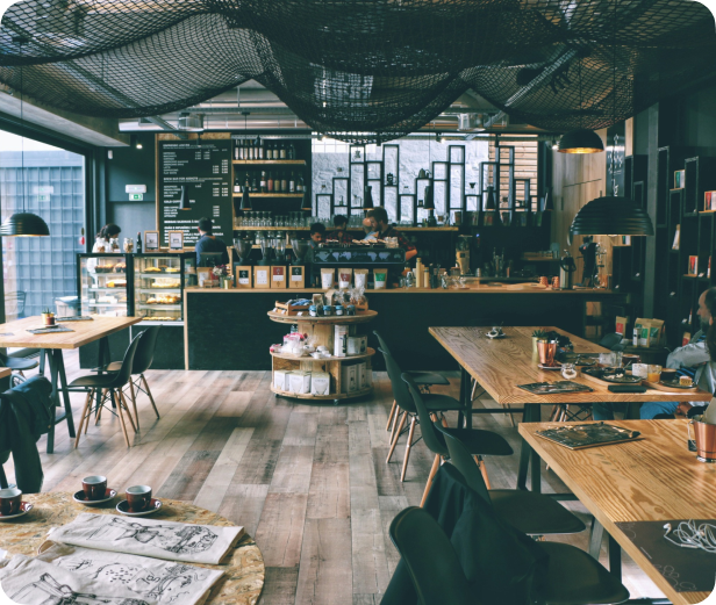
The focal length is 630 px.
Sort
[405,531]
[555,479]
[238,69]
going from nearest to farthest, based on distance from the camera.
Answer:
[405,531], [238,69], [555,479]

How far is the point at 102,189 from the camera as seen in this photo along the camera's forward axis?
959 centimetres

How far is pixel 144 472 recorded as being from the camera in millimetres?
3992

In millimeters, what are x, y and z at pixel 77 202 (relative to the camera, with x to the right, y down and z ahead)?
(-4153, -1479, 9258)

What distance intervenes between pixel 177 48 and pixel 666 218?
6050 millimetres

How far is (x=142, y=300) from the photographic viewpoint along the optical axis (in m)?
7.31

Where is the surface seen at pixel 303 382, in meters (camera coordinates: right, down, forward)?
(-0.50, 0.74, 5.74)

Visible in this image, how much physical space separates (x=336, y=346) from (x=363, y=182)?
5.06 m

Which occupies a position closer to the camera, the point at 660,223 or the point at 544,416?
the point at 544,416

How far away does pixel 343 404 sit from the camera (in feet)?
18.8

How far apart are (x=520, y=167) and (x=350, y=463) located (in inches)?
294

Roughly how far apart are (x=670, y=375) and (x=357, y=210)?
7.38 m

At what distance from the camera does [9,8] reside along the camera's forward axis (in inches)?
50.8

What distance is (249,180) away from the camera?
386 inches

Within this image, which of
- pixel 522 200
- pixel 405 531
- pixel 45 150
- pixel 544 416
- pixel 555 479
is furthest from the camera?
pixel 522 200

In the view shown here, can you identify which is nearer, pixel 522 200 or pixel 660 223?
pixel 660 223

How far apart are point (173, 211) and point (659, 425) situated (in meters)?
8.62

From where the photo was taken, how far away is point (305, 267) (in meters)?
7.00

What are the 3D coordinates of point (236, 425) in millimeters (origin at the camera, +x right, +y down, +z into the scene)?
(-978, 992, 5039)

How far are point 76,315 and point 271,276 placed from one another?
211 centimetres

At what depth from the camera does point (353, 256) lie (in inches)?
273

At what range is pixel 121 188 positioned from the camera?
966cm

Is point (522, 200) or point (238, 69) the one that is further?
point (522, 200)
